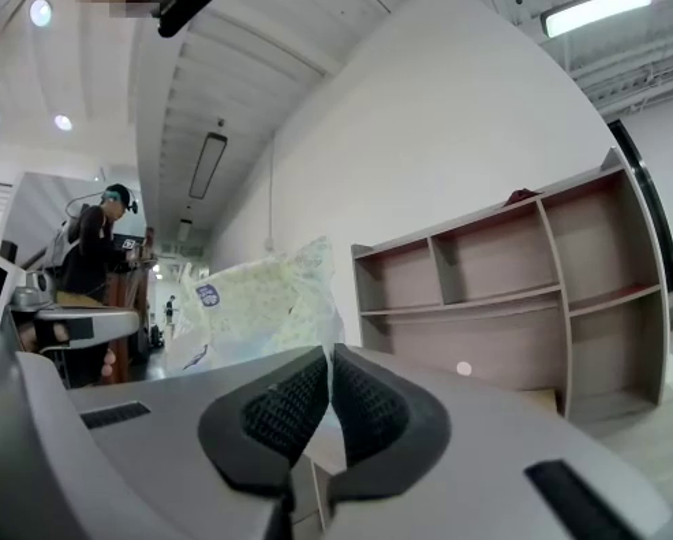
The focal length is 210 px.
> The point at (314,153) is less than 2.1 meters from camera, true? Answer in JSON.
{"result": true}
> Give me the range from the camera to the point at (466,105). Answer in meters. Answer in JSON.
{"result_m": 0.44}
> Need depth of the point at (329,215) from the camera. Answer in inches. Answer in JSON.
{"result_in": 32}
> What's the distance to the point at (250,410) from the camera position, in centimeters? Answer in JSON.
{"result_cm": 6}
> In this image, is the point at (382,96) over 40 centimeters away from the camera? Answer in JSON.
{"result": true}
